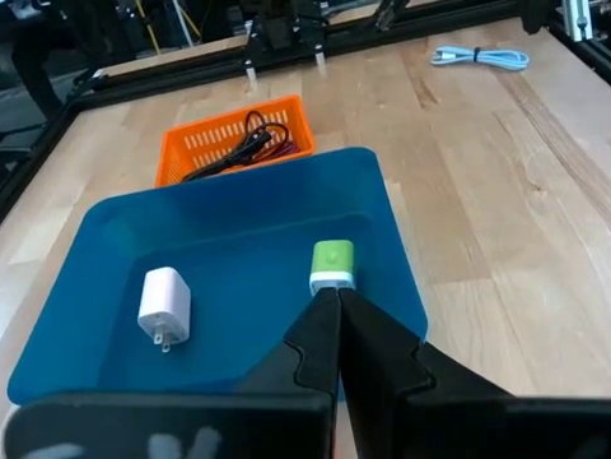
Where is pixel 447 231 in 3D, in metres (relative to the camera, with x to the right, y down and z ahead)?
(0.117, 0.002, 0.348)

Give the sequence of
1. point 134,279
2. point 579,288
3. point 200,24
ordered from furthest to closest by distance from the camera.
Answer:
1. point 200,24
2. point 134,279
3. point 579,288

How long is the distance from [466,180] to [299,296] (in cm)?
19.0

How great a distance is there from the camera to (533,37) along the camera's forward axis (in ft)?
1.808

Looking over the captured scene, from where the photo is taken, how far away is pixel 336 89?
1.823 ft

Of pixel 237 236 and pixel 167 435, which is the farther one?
pixel 237 236

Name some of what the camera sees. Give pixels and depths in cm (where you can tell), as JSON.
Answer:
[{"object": "pale blue coiled cable", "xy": [483, 56]}, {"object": "green-and-white block", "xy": [331, 263], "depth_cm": 30.2}, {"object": "white plug block", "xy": [163, 304], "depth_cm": 29.3}, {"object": "teal bin", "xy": [245, 242], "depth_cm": 38.3}, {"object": "orange bin", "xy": [238, 138]}]

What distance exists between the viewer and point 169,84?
66.1 cm

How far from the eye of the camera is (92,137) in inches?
24.00

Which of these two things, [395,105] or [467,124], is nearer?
[467,124]

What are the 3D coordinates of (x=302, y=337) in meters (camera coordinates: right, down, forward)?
(-0.001, 0.019, 0.074)

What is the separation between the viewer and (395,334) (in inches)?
3.01

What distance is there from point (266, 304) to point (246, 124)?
21.9 centimetres

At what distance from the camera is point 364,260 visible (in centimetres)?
34.3

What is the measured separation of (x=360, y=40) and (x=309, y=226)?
1.228 feet

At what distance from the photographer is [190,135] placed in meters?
0.459

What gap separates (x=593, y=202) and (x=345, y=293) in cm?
33.0

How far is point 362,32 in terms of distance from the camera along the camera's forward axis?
622 millimetres
